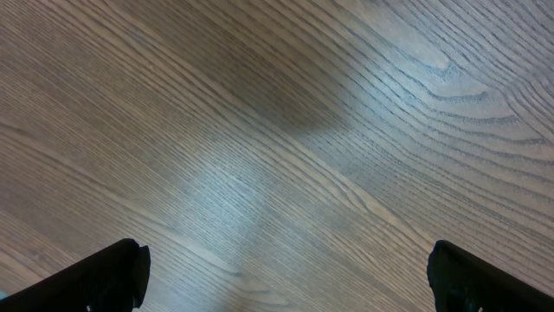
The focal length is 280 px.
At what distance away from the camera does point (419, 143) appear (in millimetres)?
236

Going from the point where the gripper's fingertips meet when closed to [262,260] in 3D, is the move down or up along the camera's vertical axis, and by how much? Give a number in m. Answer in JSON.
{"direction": "down", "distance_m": 0.078}

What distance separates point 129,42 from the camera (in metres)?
0.239

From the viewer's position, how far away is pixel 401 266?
0.284 metres

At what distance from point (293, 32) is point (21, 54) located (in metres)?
0.250

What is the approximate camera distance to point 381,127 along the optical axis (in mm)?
236

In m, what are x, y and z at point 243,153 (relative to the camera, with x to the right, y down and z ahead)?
(-0.032, -0.003, 0.262)

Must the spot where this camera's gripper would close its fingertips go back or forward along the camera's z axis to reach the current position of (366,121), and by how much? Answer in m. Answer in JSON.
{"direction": "forward", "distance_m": 0.141}

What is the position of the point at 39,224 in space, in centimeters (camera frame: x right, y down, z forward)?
(-28.5, 8.1, 33.1)

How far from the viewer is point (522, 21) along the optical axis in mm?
196

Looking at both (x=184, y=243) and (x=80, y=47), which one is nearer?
(x=80, y=47)

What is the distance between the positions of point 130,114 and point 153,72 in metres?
0.049

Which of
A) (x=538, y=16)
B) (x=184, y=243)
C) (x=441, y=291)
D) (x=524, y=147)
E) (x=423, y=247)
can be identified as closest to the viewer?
(x=441, y=291)

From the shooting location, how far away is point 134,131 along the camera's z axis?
0.269 m

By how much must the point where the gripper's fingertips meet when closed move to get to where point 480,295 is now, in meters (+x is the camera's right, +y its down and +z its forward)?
(0.049, -0.001, -0.029)

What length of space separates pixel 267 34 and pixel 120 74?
0.452 feet

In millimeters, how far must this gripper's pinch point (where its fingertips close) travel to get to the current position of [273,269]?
231

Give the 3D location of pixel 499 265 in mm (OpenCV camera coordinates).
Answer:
(213, 105, 269)

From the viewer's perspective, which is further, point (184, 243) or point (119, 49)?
point (184, 243)

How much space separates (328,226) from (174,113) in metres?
0.182

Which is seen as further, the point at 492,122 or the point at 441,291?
the point at 492,122

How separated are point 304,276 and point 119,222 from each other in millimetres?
214

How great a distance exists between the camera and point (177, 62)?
0.784ft

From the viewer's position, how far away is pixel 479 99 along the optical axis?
0.218m

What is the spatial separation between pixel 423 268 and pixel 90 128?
35.9 centimetres

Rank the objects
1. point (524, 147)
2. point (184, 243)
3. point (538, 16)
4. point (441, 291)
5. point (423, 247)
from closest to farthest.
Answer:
1. point (441, 291)
2. point (538, 16)
3. point (524, 147)
4. point (423, 247)
5. point (184, 243)

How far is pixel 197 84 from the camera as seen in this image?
0.799ft
